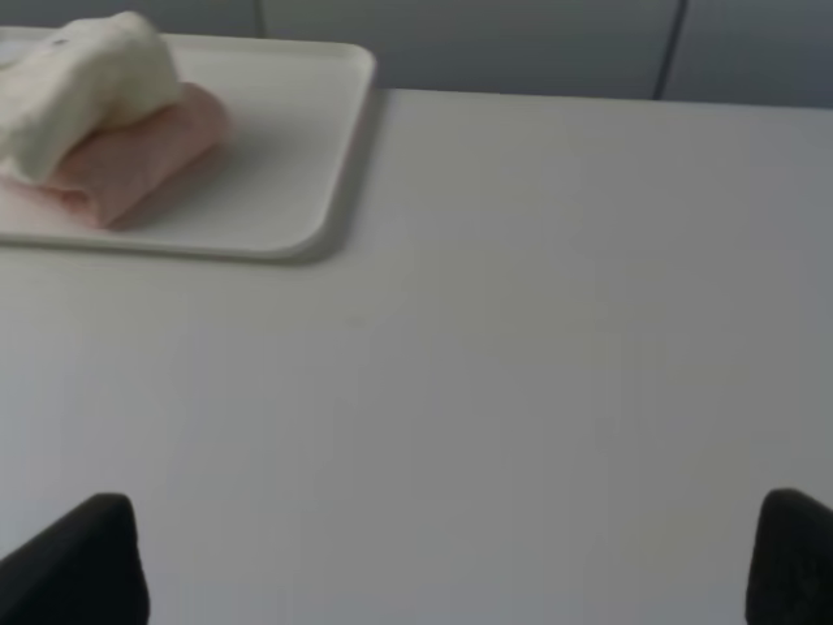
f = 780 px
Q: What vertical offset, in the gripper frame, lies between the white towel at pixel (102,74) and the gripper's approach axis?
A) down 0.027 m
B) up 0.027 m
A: B
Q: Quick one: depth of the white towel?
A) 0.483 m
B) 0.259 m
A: A
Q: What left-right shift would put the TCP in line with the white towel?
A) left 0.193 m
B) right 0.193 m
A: A
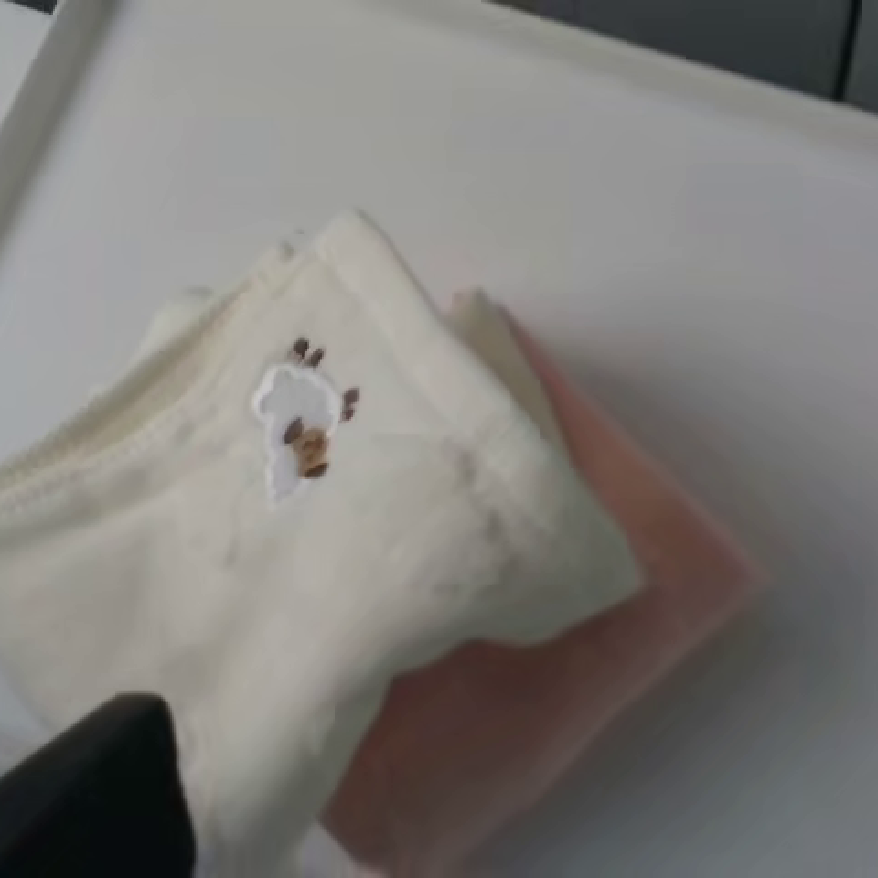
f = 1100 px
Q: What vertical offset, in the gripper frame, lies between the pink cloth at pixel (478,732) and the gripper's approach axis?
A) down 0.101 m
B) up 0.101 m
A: A
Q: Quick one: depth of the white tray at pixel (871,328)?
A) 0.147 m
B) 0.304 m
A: B
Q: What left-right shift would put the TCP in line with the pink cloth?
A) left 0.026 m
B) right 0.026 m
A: A
